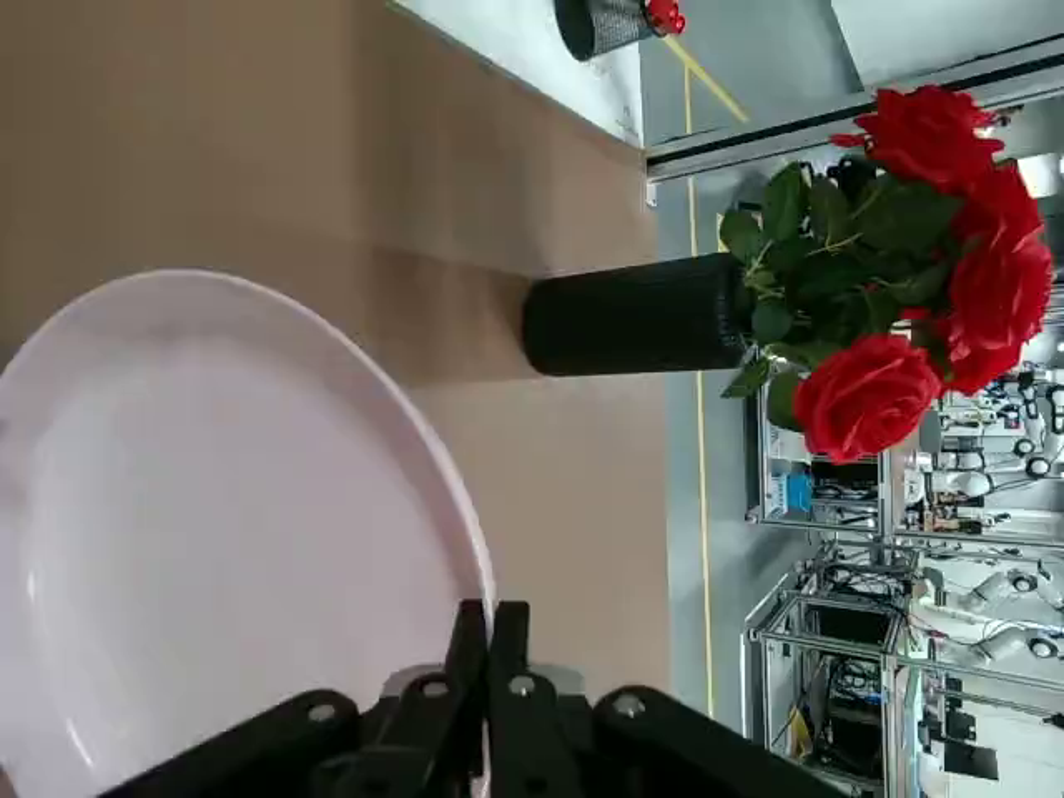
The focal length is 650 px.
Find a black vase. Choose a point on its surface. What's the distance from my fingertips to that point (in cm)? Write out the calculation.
Where the fingertips would meet: at (498, 627), depth ≈ 15.6 cm
Black vase: at (674, 315), depth ≈ 50.9 cm
Ahead = object depth - fingertip depth = 50.9 - 15.6 = 35.3 cm
Right of the fingertips ≈ 11.9 cm
Down from the fingertips ≈ -12.3 cm
Straight-line distance = √(ahead² + right² + down²) = √(35.3² + 11.9² + (-12.3)²) = 39.2 cm
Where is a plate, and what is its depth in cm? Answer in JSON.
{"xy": [241, 531], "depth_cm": 18.2}
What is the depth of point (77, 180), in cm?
30.0
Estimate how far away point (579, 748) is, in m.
0.096
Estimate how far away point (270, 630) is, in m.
0.183
